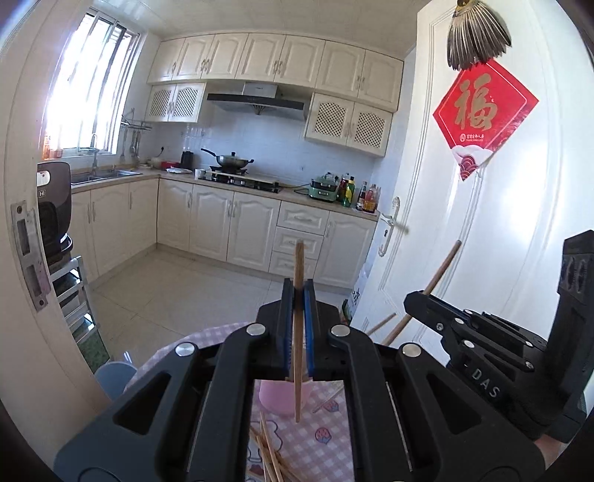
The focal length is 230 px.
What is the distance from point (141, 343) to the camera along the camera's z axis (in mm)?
952

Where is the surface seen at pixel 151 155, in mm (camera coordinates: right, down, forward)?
(-1773, -867, 2228)

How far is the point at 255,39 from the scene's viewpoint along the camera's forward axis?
1576 millimetres

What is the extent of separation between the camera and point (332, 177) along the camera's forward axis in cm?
227.0

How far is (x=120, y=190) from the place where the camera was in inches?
52.81

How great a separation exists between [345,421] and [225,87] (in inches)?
98.91

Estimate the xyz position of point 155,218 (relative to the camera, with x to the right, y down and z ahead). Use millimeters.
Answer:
(-1400, -99, 1919)

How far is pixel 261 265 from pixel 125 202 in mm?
1311

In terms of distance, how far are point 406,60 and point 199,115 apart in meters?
2.06

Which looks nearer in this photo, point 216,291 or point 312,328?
point 312,328

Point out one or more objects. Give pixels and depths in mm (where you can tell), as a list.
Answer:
- rack (75, 289)
- white door (483, 223): 420 mm
- pink checked tablecloth (319, 419): 278 mm
- pink cup (284, 402): 262 mm
- wooden chopstick (298, 267)
- red paper diamond (483, 115)

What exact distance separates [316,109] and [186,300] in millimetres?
1897

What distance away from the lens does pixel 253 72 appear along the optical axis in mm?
1682

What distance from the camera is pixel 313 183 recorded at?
1.95 meters

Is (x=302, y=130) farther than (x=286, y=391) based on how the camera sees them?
Yes

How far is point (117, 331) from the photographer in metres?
0.94

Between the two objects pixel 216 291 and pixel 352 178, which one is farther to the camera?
pixel 352 178

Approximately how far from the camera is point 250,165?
2.29 m
